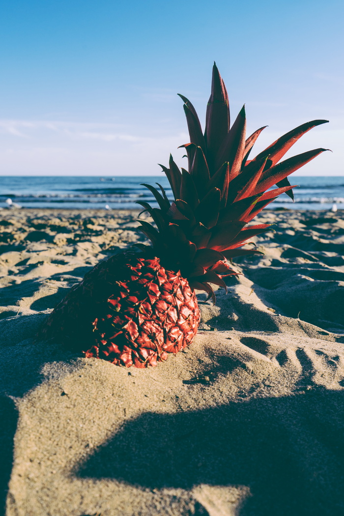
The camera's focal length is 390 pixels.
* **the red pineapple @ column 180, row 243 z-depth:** 0.34 m
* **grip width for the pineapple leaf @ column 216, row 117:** 0.02 m
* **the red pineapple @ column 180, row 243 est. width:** 0.10 m
